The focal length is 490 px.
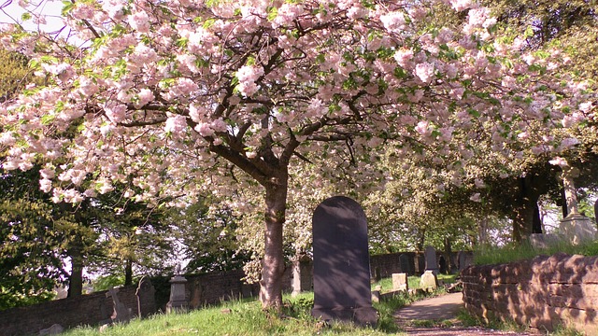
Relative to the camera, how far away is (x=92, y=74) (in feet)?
20.2

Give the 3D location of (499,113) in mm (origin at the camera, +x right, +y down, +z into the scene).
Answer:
(3106, -847, 7543)

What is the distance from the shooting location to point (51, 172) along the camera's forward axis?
8.41 m

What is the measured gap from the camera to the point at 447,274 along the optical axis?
3503 cm

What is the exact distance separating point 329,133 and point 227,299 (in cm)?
1595

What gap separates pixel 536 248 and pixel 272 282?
18.3 feet

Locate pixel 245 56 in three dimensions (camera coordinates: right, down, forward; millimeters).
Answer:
(-786, -1634, 7125)

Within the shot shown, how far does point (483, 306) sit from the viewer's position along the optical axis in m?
11.3

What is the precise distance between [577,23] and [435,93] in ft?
46.0

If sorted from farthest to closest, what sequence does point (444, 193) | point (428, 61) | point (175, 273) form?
1. point (175, 273)
2. point (444, 193)
3. point (428, 61)

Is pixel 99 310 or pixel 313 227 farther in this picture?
pixel 99 310

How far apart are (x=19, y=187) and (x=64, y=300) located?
4809 mm

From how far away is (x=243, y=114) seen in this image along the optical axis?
10.2m

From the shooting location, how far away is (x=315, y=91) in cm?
910

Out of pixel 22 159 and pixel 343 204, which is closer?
pixel 22 159

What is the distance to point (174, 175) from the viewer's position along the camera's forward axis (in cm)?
1130

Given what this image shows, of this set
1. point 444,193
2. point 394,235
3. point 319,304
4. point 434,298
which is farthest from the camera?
point 394,235

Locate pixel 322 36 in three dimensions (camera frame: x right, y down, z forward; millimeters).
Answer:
(368, -2028, 7520)

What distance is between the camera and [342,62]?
6516 millimetres

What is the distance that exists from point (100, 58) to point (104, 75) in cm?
40

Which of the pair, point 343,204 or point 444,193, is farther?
point 444,193

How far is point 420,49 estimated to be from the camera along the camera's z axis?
6.36m

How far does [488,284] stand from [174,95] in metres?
8.10
